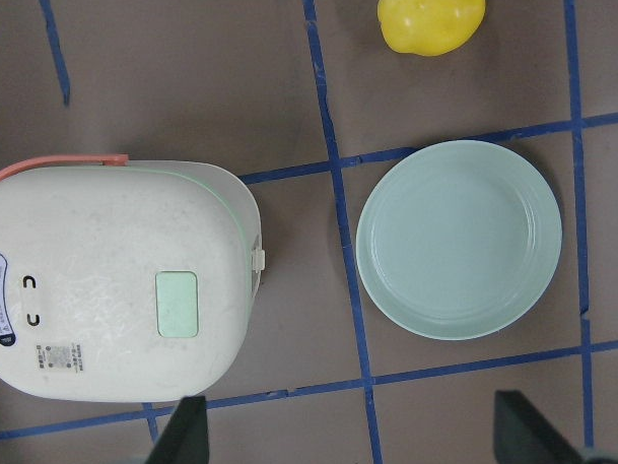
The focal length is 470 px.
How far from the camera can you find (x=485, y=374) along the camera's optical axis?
20.17 inches

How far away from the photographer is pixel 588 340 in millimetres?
501

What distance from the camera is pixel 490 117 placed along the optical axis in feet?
1.49

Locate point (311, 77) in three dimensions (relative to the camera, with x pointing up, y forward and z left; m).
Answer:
(0.148, 0.449, -0.002)

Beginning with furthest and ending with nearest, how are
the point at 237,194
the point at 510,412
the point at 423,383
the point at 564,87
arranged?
the point at 423,383, the point at 564,87, the point at 237,194, the point at 510,412

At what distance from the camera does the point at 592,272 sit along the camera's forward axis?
1.589 ft

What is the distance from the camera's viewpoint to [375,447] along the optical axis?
0.54m

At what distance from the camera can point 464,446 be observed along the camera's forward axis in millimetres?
532

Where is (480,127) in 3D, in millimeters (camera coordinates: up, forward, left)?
(102, 455, -168)

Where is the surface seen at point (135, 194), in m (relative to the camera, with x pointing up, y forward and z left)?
(0.024, 0.296, 0.109)

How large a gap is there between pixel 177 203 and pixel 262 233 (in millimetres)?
191

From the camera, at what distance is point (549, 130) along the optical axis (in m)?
0.46

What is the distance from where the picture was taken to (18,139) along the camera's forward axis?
0.47m

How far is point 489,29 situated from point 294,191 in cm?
23.9

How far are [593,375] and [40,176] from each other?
0.56 metres

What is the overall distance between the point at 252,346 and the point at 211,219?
24.7 centimetres

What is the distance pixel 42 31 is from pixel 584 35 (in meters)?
0.51

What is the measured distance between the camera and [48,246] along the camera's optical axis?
11.76 inches

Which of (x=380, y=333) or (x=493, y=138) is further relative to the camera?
(x=380, y=333)

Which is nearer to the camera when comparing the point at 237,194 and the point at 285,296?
the point at 237,194

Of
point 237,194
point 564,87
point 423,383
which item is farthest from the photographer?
point 423,383

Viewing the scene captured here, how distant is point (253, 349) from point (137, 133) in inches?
10.02

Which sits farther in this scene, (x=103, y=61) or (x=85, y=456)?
(x=85, y=456)
